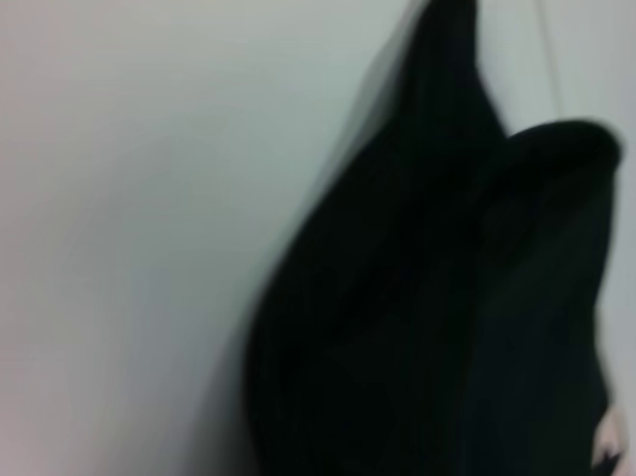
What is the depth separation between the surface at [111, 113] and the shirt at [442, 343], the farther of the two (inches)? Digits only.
1.8
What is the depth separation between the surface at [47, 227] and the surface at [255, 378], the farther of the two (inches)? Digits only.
1.4
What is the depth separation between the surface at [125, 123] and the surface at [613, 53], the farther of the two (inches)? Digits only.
10.3
